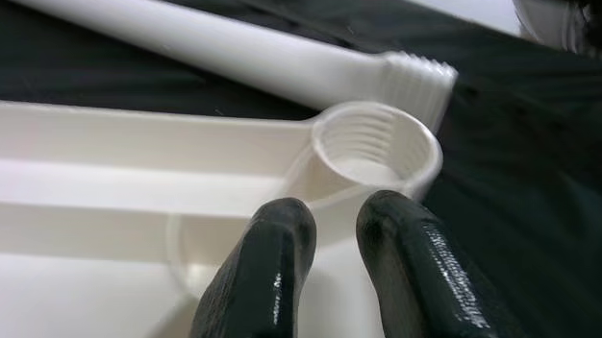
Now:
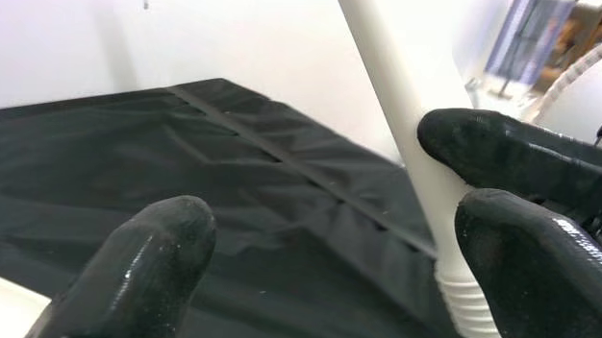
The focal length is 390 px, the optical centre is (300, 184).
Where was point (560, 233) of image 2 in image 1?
on the gripper
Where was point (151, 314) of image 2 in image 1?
on the gripper
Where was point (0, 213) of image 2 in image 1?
out of view
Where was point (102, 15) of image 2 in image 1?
out of view
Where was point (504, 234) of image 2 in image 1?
on the gripper
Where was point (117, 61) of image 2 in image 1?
out of view
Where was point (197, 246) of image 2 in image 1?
on the gripper
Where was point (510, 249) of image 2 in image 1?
on the gripper
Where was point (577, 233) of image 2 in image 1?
on the gripper
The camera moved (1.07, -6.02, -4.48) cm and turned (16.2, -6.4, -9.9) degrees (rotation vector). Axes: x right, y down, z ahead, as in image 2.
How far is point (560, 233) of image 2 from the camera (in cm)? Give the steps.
Match in image 1: it moves with the camera, so can't triangulate
Depth by eye: about 6.7 cm
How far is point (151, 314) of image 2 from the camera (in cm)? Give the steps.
Match in image 1: it moves with the camera, so can't triangulate
Depth by eye: about 6.5 cm
